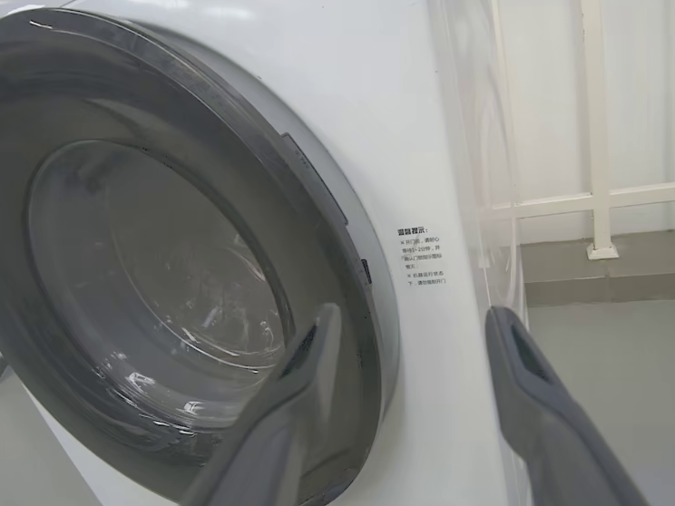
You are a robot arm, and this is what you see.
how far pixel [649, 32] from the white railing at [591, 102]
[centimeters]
17.3 centimeters

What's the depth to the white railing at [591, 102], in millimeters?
875 millimeters

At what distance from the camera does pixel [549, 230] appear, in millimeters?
1079 millimeters

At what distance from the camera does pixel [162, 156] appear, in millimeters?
334 millimeters

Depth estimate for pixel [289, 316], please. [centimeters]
34.0 centimeters

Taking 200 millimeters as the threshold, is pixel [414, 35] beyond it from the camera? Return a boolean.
True

